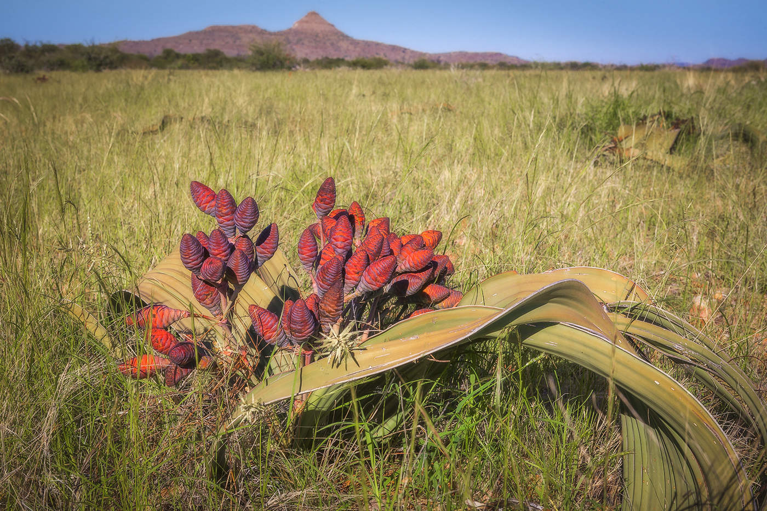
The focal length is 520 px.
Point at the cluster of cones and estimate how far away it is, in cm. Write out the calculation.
Position in the image: (356, 273)
Edges: (249, 309), (439, 242)
Span in the image = sqrt((439 - 249)^2 + (309 - 242)^2) = 201 px
True span: about 20.7 cm
Distance = focal length * true span / span in the image = 520 * 20.7 / 201 = 53.6 cm
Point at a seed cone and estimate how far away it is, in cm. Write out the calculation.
Position in the image: (155, 317)
Edges: (125, 319), (190, 313)
Span in the image = sqrt((190 - 125)^2 + (319 - 313)^2) = 65 px
True span: about 7.2 cm
Distance = focal length * true span / span in the image = 520 * 7.2 / 65 = 57.6 cm
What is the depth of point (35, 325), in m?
0.676
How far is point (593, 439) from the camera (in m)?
0.651
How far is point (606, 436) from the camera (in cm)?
65.2
